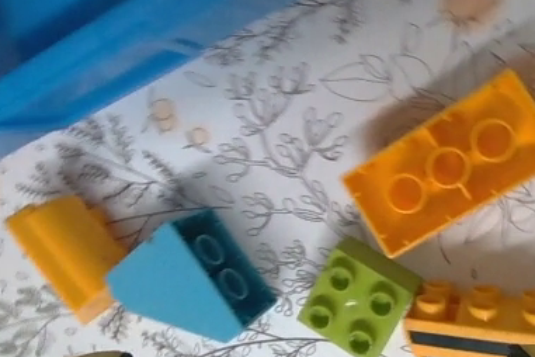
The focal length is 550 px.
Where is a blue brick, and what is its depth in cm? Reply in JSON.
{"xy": [190, 280], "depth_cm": 19.4}
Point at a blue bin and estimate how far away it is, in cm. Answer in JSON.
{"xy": [11, 17], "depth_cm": 24.5}
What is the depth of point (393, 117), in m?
0.197
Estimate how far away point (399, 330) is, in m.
0.204
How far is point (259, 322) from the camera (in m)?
0.223
